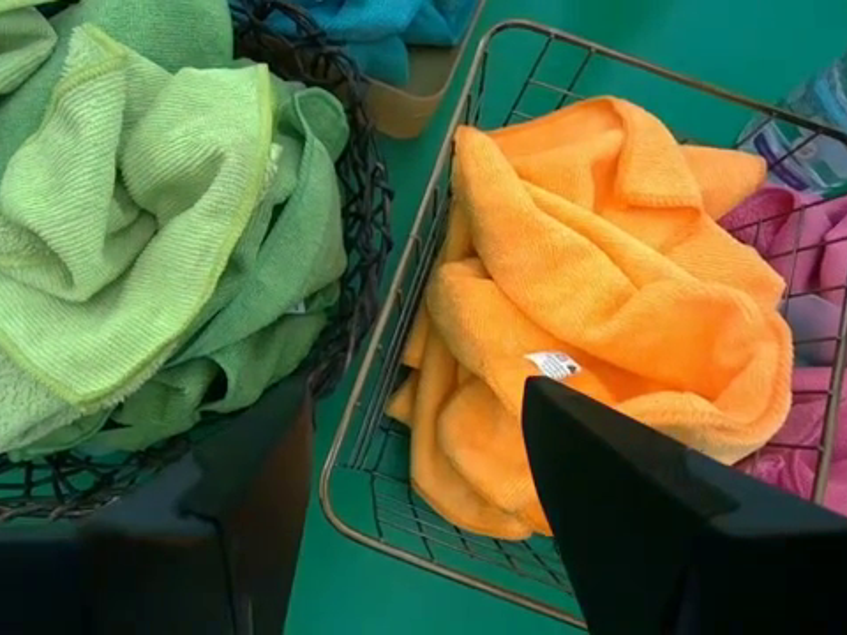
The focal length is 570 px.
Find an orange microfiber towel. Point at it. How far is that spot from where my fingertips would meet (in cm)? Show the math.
Where the fingertips would meet: at (414, 413), depth ≈ 10.9 cm
Orange microfiber towel: at (595, 272), depth ≈ 29.9 cm
Forward = object depth − fingertip depth = 29.9 − 10.9 = 19.0 cm
Right of the fingertips ≈ 11.3 cm
Down from the fingertips ≈ -4.1 cm
Straight-line distance = √(forward² + right² + down²) = √(19.0² + 11.3² + (-4.1)²) = 22.5 cm
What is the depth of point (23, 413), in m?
0.242
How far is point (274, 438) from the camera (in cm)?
8.0
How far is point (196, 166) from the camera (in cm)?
23.2
